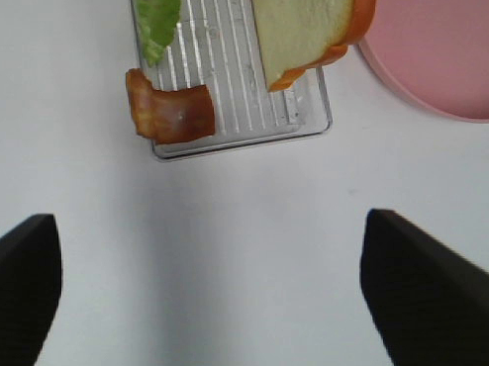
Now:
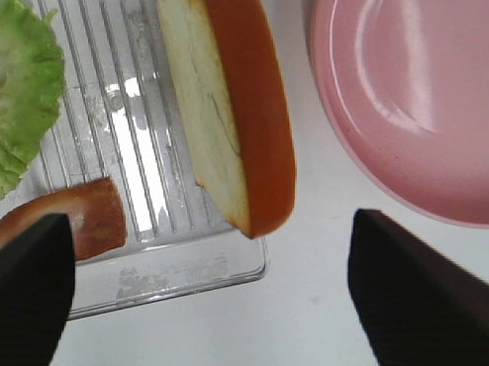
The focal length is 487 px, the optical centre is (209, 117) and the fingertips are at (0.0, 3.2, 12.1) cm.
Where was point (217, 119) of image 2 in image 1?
out of view
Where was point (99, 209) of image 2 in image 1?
[197, 106]
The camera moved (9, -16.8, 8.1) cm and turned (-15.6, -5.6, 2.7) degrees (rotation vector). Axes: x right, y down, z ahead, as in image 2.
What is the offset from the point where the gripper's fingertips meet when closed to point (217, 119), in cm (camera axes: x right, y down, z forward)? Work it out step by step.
Same point in image 1: out of view, so can't triangulate
Estimated depth ≈ 17.1 cm
Right of the camera = (x − centre x) × depth / focal length = (217 − 209) × 17.1 / 487 = 0.3 cm
Down from the camera = (y − centre y) × depth / focal length = (119 − 117) × 17.1 / 487 = 0.1 cm
Offset = (right, down, depth) − fingertips = (0.3, 0.1, 17.1) − (0.0, 3.2, 12.1) = (0.3, -3.1, 5.0) cm
Between the fingers? no
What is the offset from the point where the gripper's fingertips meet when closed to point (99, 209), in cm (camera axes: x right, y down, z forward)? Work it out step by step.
Same point in image 1: (197, 106)
Lens distortion: small
With the camera's turn undone = (197, 106) rotated by (15.6, 5.6, -2.7) degrees = (242, -32)
Disparity in y = -32 − 209 = -241 px
Pixels from centre = -32 − 117 = -149 px
Depth = (focal length × move down − pixels from centre × move ahead) / disparity = (487 × (-16.8) − (-149) × 8.1) / (-241) = (-8181.6 − (-1206.9)) / (-241) = -6974.7 / (-241) = 28.9 cm
Right of the camera = (x − centre x) × depth / focal length = (99 − 209) × 28.9 / 487 = -6.5 cm
Down from the camera = (y − centre y) × depth / focal length = (209 − 117) × 28.9 / 487 = 5.5 cm
Offset = (right, down, depth) − fingertips = (-6.5, 5.5, 28.9) − (0.0, 3.2, 12.1) = (-6.5, 2.3, 16.8) cm
Between the fingers? no
